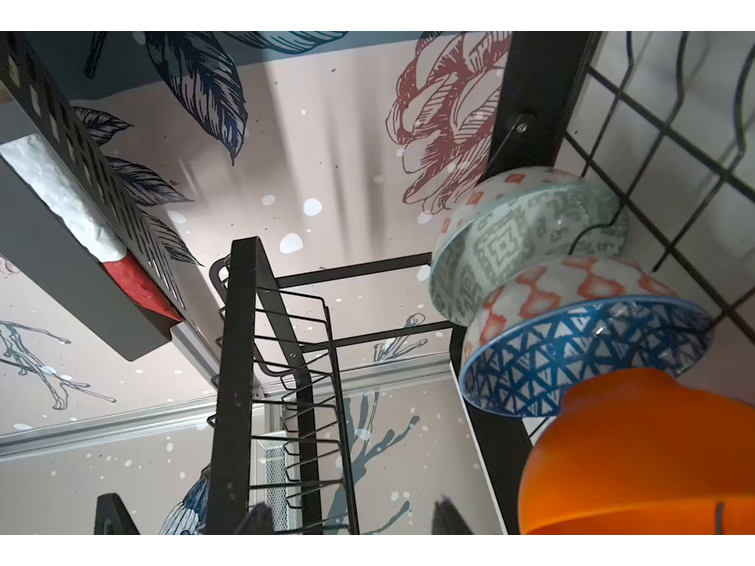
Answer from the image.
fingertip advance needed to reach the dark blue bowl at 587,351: 137 millimeters
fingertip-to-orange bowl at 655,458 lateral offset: Right: 104 millimeters
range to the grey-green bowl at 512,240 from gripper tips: 225 millimeters
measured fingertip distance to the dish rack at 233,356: 124 millimeters
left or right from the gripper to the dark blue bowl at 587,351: Right
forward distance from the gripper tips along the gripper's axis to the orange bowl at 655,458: 28 millimeters
